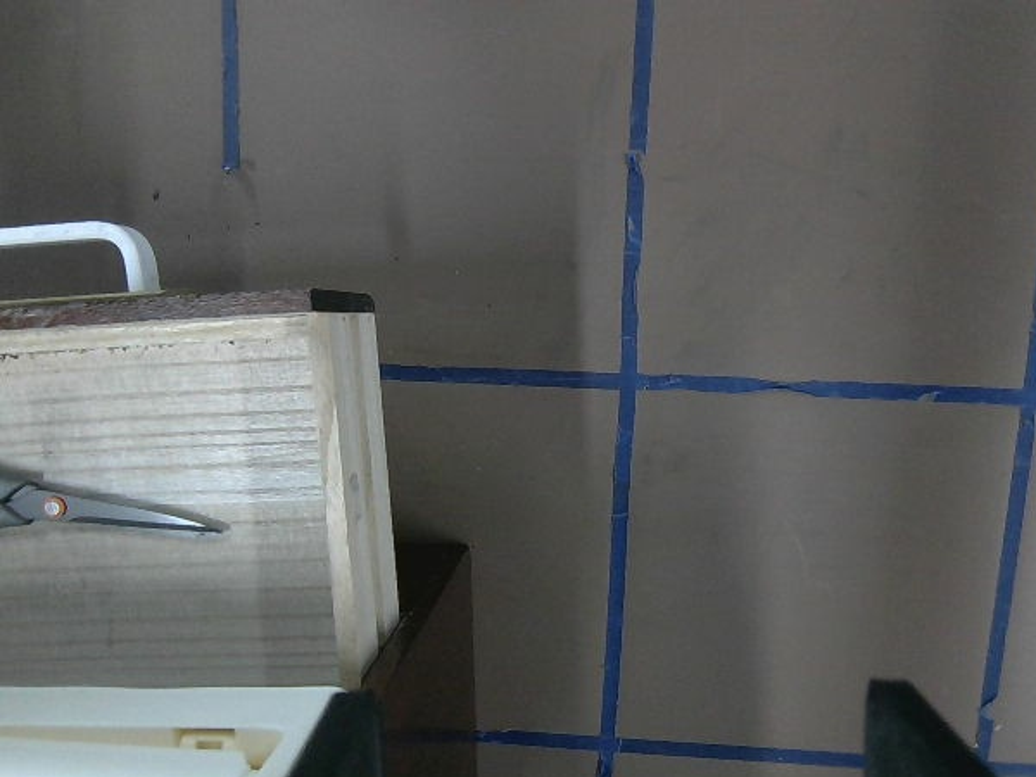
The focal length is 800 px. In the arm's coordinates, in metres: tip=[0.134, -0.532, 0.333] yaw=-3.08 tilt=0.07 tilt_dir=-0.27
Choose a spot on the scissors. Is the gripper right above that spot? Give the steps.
Scissors: at (28, 501)
Going straight down, the gripper lands at: (613, 458)
Gap right in the image ≈ -0.288 m
Gap up in the image ≈ 0.000 m
Image right, in the arm's axes = (cos(yaw), sin(yaw)) = (cos(-3.08), sin(-3.08)) = (-0.998, -0.062)
Image up, in the arm's axes = (-sin(yaw), cos(yaw)) = (0.062, -0.998)
Move = gap right × image right + gap up × image up = -0.288 × (-0.998, -0.062) + 0.000 × (0.062, -0.998) = (0.287, 0.018) m
Target = tip + move = (0.134, -0.532) + (0.287, 0.018) = (0.421, -0.514) m
Length of the move = √(0.287² + 0.018²) = 0.288 m
Lined up (within 0.02 m)? 0.288 ≥ 0.02, so no
